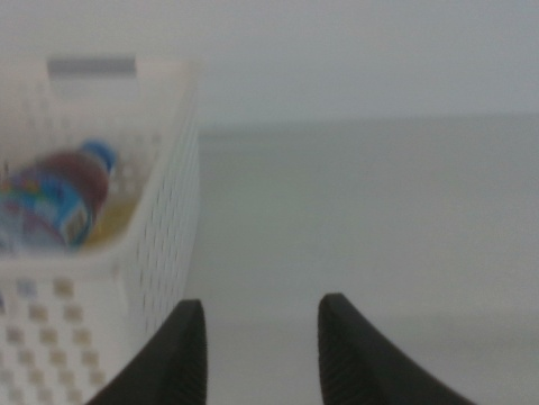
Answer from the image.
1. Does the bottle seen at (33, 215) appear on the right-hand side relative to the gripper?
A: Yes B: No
B
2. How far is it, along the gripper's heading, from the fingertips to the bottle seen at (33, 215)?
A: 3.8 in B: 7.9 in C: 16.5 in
B
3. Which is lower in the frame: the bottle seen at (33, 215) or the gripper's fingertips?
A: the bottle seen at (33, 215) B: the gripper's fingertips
B
